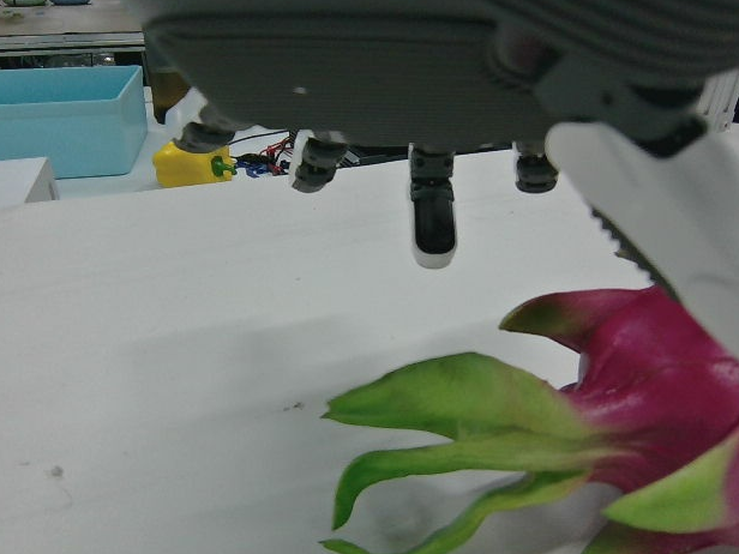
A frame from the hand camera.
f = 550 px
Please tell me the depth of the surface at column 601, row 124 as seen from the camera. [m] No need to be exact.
about 0.08 meters
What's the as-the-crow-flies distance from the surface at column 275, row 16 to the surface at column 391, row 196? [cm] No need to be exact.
about 43 centimeters
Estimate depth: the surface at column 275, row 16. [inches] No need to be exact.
about 3 inches
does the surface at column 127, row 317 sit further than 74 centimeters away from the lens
no
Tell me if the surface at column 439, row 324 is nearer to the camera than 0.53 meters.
yes
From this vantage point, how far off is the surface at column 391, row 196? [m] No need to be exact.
about 0.50 meters
